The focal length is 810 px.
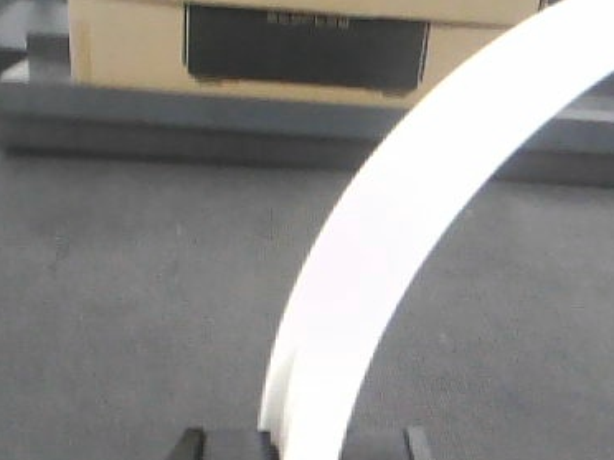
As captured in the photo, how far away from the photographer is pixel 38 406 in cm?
52.9

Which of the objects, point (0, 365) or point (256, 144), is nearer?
point (0, 365)

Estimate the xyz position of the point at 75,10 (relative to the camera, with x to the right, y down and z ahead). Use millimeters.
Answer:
(-225, -213, 798)

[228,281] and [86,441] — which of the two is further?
[228,281]

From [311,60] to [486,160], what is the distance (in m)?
0.740

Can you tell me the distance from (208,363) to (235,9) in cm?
37.6

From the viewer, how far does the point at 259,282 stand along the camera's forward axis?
26.49 inches

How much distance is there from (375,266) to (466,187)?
0.015 metres

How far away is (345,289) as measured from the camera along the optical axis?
0.329 ft

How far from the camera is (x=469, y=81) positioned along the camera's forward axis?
0.353 ft

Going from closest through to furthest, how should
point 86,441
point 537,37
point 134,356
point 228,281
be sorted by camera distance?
point 537,37
point 86,441
point 134,356
point 228,281

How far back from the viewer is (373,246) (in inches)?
3.92

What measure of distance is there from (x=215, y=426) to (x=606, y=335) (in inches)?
12.88

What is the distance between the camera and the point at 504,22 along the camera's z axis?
2.703ft

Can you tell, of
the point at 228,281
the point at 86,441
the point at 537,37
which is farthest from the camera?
the point at 228,281

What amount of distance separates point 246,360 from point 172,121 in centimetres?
31.8

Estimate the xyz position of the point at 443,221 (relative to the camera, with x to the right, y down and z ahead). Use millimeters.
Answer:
(16, -1, 98)

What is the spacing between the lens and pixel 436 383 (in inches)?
23.00

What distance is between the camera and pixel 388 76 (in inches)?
32.93

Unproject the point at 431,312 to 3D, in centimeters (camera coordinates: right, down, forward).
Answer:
(10.1, 6.7, 66.1)

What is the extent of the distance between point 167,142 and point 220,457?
2.480 feet

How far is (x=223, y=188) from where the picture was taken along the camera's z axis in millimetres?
810

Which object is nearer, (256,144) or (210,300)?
(210,300)
